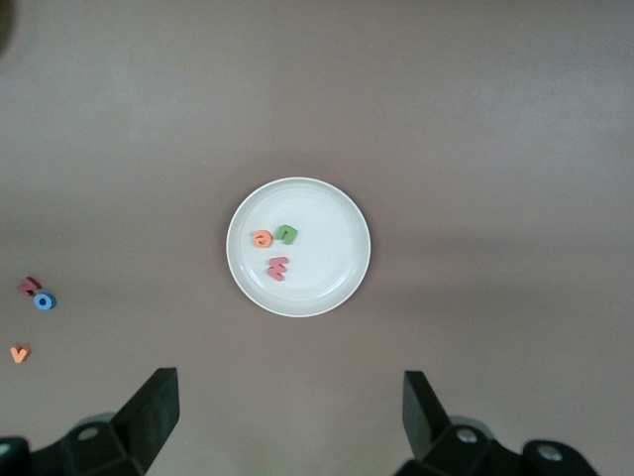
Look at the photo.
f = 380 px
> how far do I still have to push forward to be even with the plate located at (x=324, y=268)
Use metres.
0.390 metres.
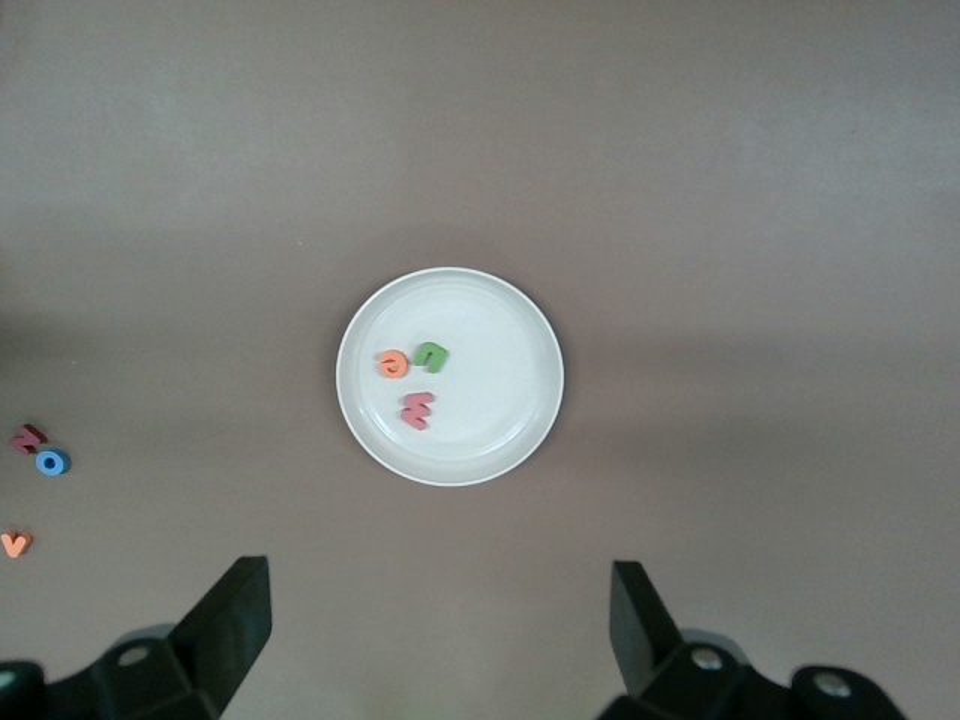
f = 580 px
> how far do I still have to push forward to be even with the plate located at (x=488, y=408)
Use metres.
0.370 metres.
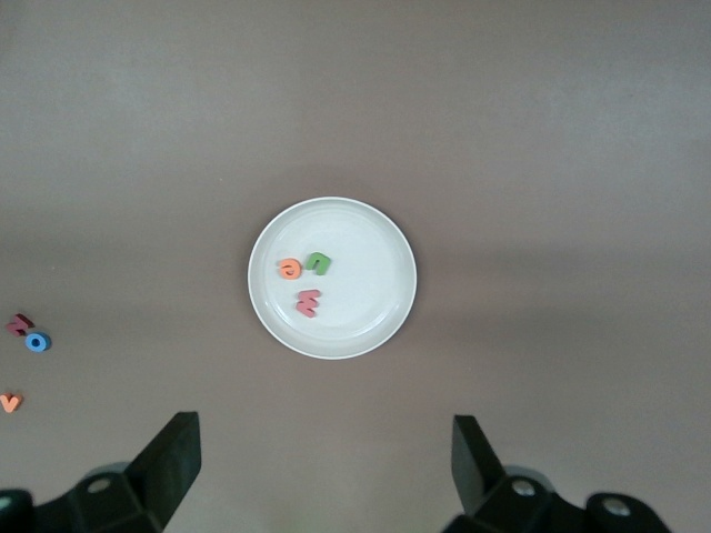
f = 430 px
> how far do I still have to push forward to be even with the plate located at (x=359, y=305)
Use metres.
0.370 metres.
